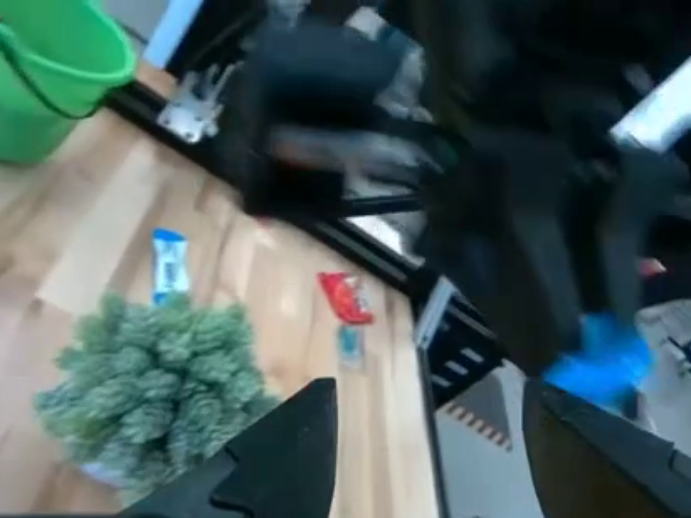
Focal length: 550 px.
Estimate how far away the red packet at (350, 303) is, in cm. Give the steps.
Real size ≈ 8.2 cm
Endpoints: (335, 273), (360, 324)
Size in the image = sqrt((360 - 335)^2 + (324 - 273)^2) = 57 px
Distance = focal length * real size / size in the image = 550 * 8.2 / 57 = 79.1 cm
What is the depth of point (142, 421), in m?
0.310
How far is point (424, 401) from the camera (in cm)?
73.1
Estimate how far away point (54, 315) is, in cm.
44.0
